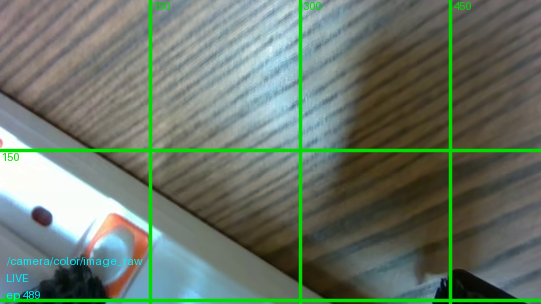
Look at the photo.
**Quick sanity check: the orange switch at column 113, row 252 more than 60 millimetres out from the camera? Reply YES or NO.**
YES

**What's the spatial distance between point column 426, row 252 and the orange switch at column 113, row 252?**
92 millimetres

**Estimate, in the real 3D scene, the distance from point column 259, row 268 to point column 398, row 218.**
45 millimetres

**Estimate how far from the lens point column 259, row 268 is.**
109 millimetres

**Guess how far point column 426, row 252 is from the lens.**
102 millimetres

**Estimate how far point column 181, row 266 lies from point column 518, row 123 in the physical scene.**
100 millimetres

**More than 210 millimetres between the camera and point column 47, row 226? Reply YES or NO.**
NO

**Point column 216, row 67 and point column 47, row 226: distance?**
68 millimetres

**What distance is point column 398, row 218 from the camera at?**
102 millimetres

